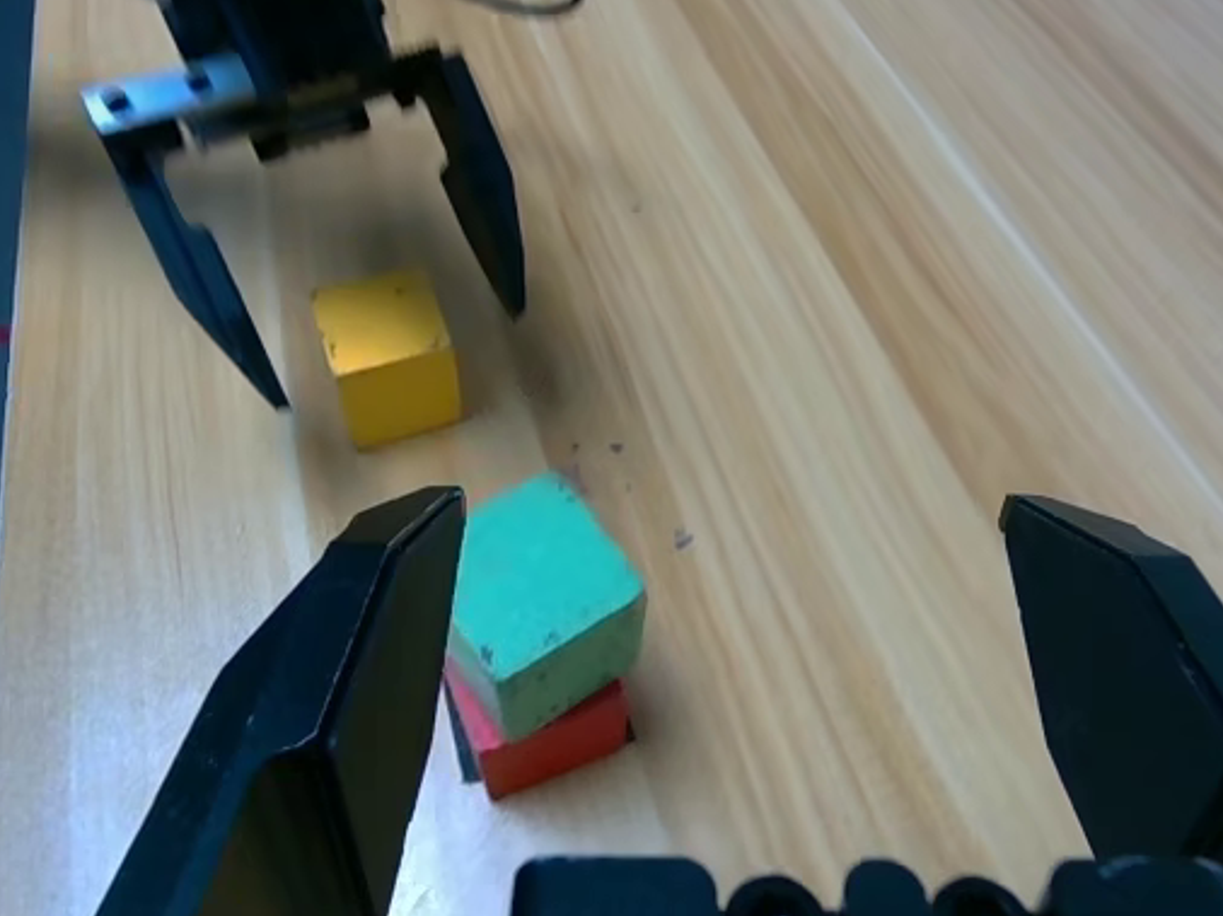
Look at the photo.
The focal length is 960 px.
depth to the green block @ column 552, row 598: 22.2 cm
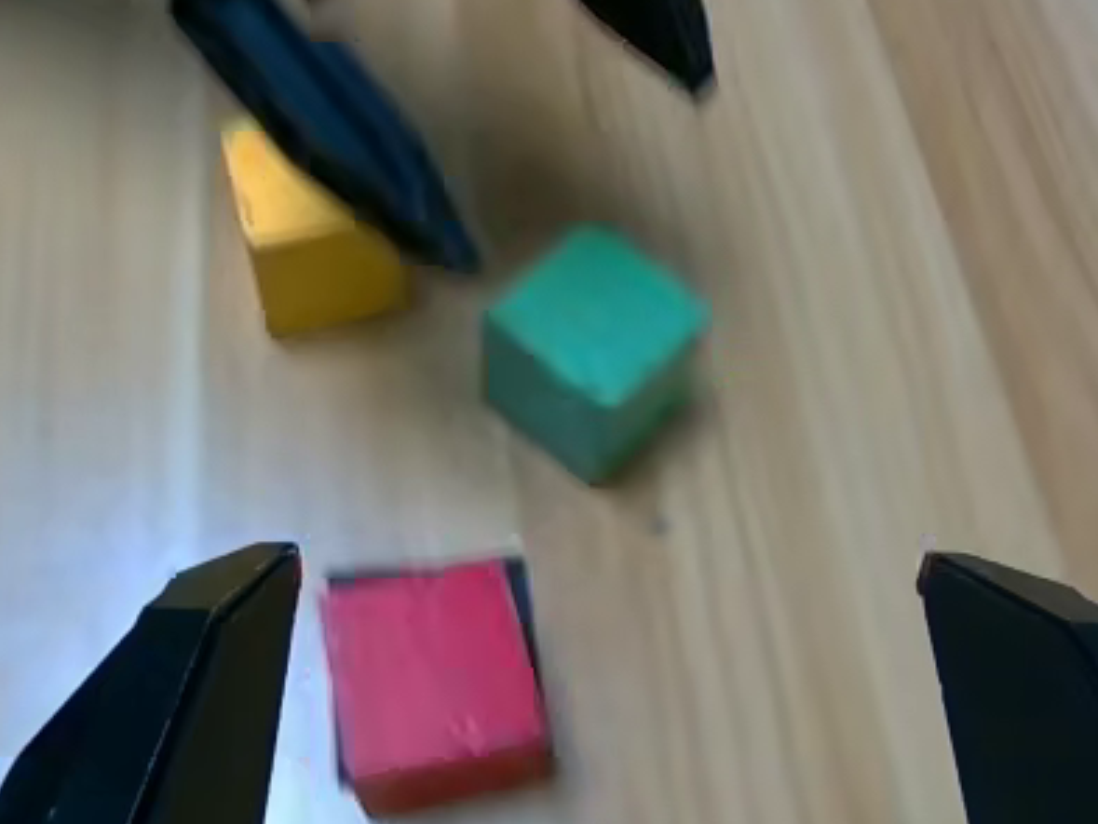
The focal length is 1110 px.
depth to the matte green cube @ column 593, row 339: 26.7 cm
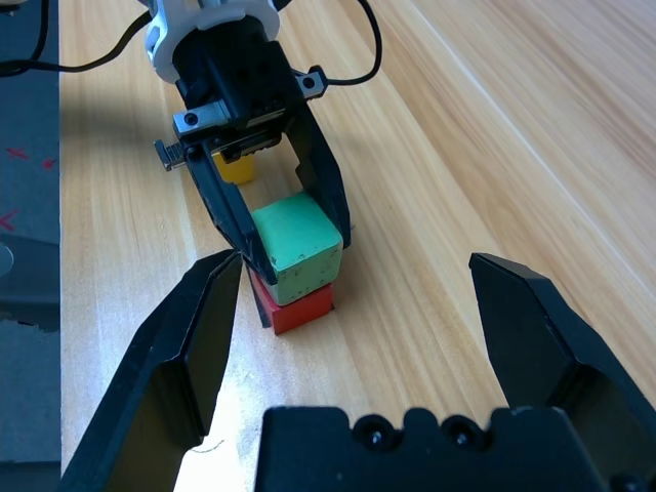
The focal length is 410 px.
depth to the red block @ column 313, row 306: 25.4 cm
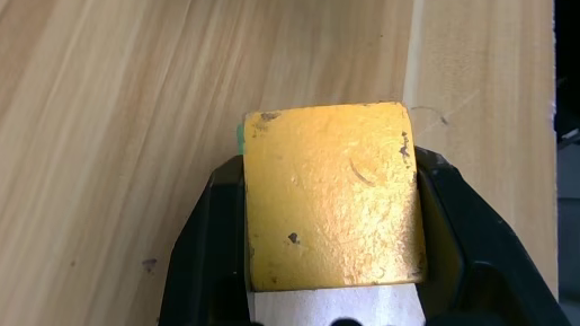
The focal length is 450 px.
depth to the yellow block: 11.0 cm
